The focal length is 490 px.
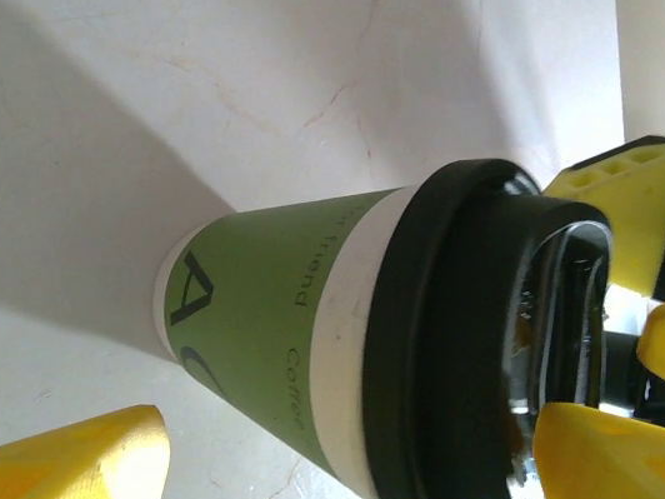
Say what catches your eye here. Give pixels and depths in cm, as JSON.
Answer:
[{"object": "cup", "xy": [280, 335], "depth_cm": 10.9}]

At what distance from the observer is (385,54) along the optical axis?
0.828 feet

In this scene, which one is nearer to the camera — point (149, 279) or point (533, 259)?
point (533, 259)

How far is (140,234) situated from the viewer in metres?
0.168

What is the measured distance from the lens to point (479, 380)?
0.082 metres

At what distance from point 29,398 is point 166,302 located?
0.048 metres

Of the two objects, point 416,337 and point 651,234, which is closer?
point 416,337

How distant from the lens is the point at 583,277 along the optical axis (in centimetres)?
11.1

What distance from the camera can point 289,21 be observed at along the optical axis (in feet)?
0.681

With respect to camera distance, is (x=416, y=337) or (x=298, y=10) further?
(x=298, y=10)

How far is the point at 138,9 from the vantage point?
16.3cm

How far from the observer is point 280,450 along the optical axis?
0.715 ft

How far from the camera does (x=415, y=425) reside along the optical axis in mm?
85

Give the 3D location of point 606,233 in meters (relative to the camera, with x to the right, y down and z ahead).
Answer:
(0.061, -0.004, 0.108)

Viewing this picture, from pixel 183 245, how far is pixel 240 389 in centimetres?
6.2

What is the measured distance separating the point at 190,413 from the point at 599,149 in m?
0.483

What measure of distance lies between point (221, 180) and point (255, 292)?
0.082 m

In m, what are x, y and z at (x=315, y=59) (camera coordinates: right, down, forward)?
(-0.008, -0.085, 0.219)
